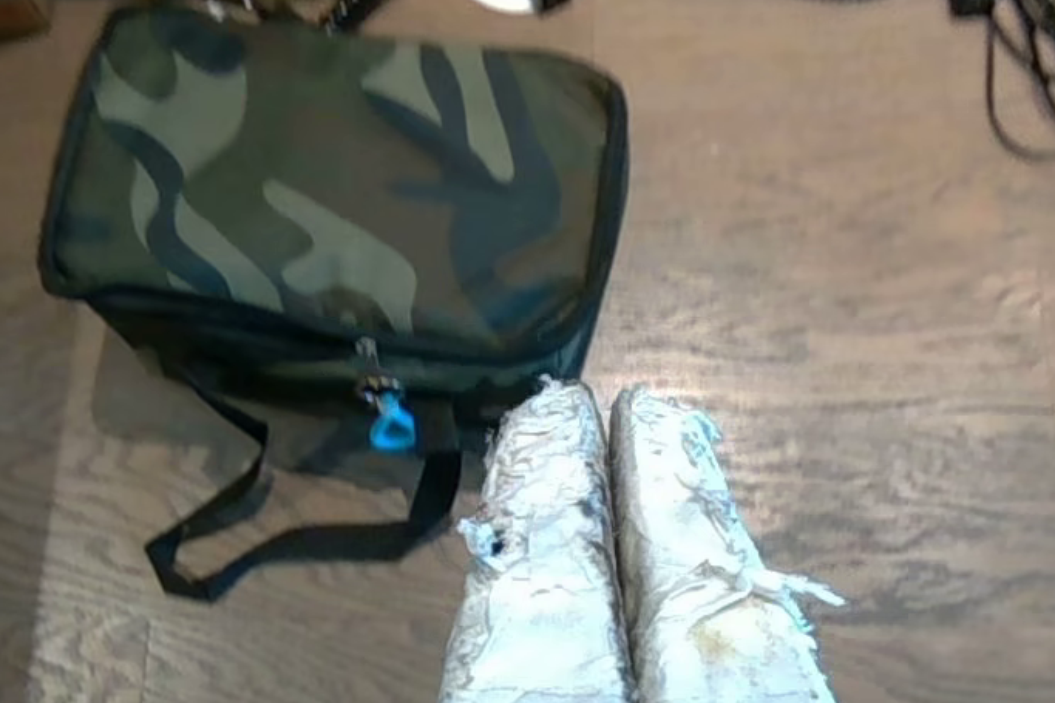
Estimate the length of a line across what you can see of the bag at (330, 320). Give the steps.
Real size ≈ 30.3 cm
Endpoints: (46, 284), (585, 353)
Apparent size = √((585 - 46)² + (353 - 284)²) = 543 px
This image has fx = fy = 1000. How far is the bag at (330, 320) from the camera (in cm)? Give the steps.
Distance from the camera = focal length · real size / apparent size = 1000 · 30.3 / 543 = 55.8 cm
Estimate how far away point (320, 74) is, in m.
0.565
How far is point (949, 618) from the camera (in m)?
0.652
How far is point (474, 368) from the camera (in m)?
0.547
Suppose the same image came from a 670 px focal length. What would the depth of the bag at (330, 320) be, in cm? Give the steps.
Distance from the camera = focal length · real size / apparent size = 670 · 30.3 / 543 = 37.4 cm
